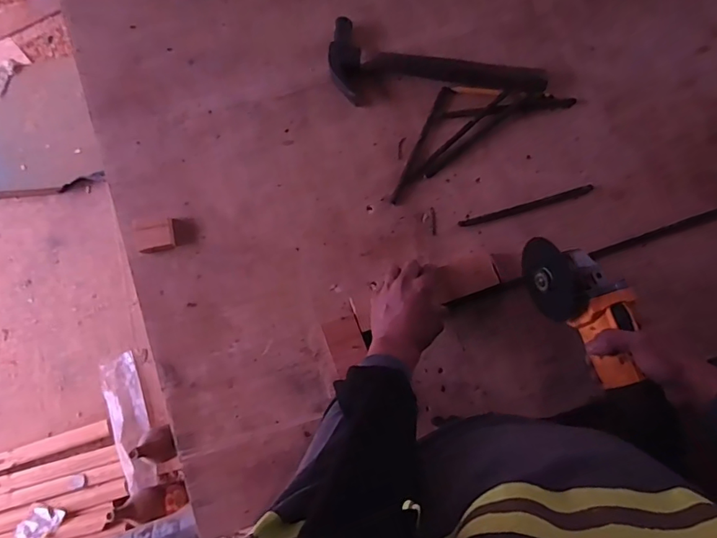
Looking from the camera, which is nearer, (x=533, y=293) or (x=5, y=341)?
(x=533, y=293)

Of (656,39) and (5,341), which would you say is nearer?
(656,39)

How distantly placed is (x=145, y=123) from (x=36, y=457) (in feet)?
3.733

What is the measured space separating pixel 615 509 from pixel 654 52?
0.711 m

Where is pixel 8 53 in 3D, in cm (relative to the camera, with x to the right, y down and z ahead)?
(-116.5, -71.7, 166.5)

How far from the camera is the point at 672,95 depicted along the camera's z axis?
72.0 centimetres

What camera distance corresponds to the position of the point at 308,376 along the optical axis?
2.210 feet

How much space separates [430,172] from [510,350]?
10.90 inches

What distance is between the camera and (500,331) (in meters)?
0.694

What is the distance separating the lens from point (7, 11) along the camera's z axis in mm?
1730

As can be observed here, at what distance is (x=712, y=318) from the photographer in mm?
702

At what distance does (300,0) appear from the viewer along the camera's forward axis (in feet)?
2.524

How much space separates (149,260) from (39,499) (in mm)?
1076

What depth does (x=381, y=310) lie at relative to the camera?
60.4cm

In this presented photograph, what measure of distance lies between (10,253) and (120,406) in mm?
610

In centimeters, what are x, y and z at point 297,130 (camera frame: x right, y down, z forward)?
(-9.1, -20.6, 73.6)

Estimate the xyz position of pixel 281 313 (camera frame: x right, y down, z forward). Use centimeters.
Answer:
(-10.7, 6.1, 68.7)

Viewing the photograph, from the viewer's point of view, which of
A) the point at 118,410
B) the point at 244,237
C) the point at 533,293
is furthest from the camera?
the point at 118,410

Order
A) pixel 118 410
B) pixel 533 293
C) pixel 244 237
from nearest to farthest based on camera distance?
pixel 533 293 → pixel 244 237 → pixel 118 410

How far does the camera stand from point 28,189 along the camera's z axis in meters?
1.543

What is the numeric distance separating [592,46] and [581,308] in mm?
450

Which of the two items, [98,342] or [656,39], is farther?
[98,342]

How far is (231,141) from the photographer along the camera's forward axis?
2.408 ft
